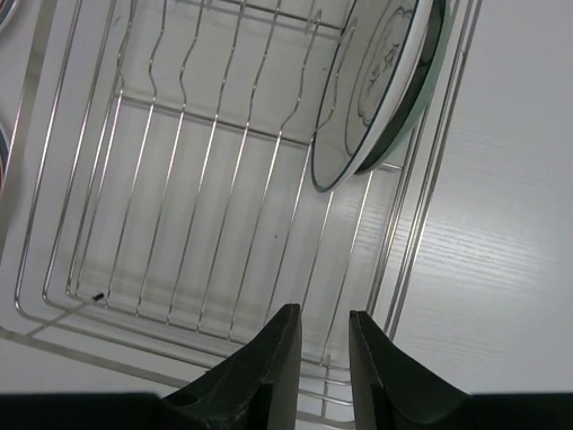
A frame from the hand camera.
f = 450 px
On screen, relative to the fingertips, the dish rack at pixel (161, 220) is higher.
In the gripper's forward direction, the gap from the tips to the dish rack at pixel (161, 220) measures 8.9 inches.
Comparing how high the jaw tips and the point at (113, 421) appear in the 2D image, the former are higher.
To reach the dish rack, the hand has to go left.
